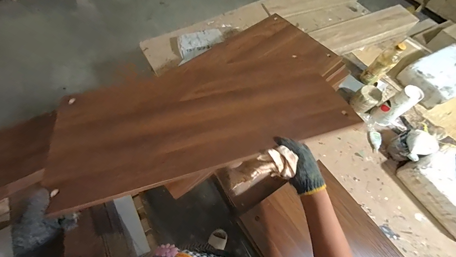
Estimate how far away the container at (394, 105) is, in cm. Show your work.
Edge pixels: (374, 121), (421, 89)
Physical span ≈ 20.9 cm
Span in the image = √((421 - 374)² + (121 - 89)²) = 57 px
Focal length ≈ 200 px
Distance = focal length · physical span / span in the image = 200 · 20.9 / 57 = 73.3 cm
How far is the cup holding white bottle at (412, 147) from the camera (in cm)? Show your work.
Edge pixels: (390, 156), (433, 135)
Physical span ≈ 17.2 cm
Span in the image = √((433 - 390)² + (156 - 135)²) = 48 px
Distance = focal length · physical span / span in the image = 200 · 17.2 / 48 = 71.7 cm
